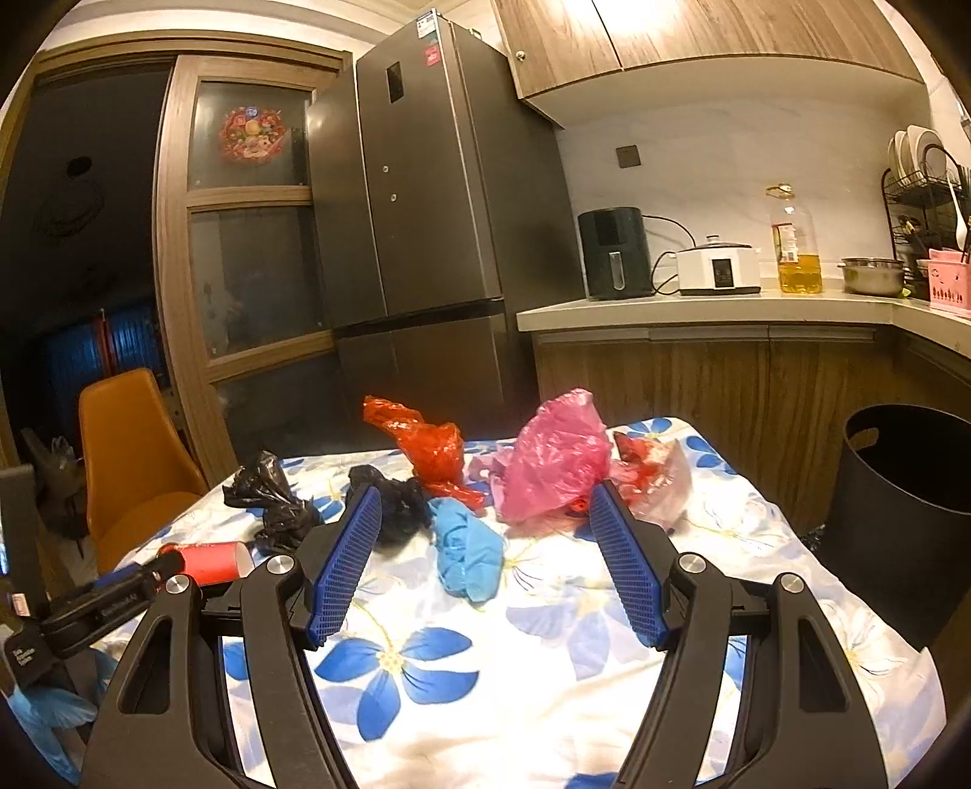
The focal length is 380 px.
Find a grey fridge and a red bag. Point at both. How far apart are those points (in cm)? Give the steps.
Grey fridge: pixel (437, 243), depth ≈ 90.8 cm
Red bag: pixel (425, 446), depth ≈ 36.3 cm
Offset in the image plane ≈ 44.8 cm
Depth offset = 90.8 − 36.3 = 54.5 cm
Total distance = √(offset in the image plane² + depth offset²) = √(44.8² + 54.5²) = 70.5 cm
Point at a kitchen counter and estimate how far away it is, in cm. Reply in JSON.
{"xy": [729, 310], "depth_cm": 67.7}
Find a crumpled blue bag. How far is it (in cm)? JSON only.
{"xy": [468, 547], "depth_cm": 26.6}
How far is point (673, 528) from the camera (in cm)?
28.1
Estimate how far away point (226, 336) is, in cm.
104.0
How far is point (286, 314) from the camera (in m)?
1.238
